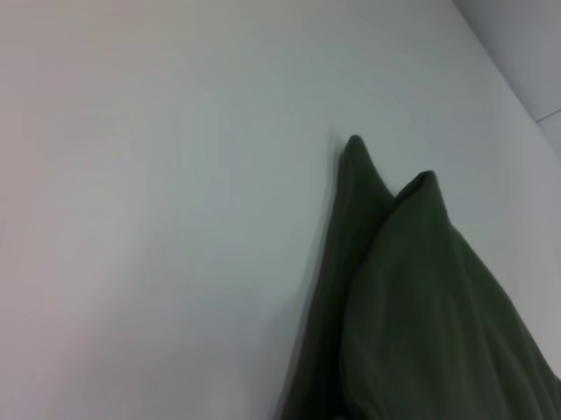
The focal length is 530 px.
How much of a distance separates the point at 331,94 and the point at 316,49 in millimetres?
37

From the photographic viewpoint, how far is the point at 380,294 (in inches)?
9.61

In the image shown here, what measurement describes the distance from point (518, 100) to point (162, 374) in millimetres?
878

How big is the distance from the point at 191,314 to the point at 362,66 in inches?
11.55

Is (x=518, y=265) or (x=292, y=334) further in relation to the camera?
(x=518, y=265)

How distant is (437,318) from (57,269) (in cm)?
17.5

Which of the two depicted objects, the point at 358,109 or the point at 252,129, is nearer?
the point at 252,129

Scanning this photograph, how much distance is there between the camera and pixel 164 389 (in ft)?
0.549

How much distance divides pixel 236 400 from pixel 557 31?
0.857 m

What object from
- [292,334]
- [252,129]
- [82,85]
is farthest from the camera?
[252,129]

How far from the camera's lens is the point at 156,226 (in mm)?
193

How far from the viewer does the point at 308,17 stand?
380mm

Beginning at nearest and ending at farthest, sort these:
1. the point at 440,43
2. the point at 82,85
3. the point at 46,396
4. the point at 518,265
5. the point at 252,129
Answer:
the point at 46,396
the point at 82,85
the point at 252,129
the point at 518,265
the point at 440,43

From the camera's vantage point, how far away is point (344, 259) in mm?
267

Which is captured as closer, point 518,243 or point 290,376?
point 290,376

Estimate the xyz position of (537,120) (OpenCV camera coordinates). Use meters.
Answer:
(0.450, -0.160, 0.923)

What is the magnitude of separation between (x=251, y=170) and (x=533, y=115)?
0.821 meters

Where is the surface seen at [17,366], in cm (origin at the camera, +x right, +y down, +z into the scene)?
(-6.6, 3.9, 13.8)

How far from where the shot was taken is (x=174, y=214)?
202 millimetres

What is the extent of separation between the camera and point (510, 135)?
72.9 cm

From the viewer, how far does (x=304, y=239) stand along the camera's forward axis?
25.9 centimetres

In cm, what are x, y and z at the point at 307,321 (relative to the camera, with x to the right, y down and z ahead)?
(1.4, 4.7, 23.4)

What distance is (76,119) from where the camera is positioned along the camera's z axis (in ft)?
0.610
